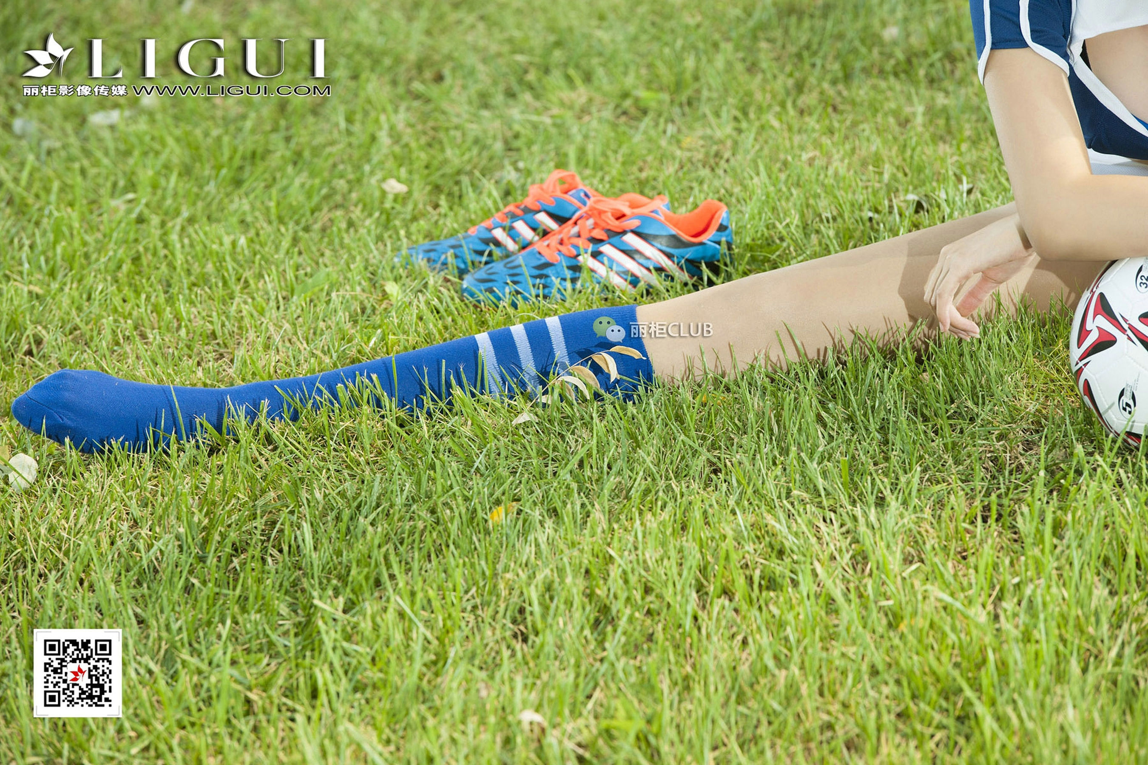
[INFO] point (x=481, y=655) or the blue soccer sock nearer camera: point (x=481, y=655)
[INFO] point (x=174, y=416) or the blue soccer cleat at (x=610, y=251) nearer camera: point (x=174, y=416)
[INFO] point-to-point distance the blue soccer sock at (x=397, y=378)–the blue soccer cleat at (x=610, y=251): 26.5 centimeters
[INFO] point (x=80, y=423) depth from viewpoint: 109.8 centimeters
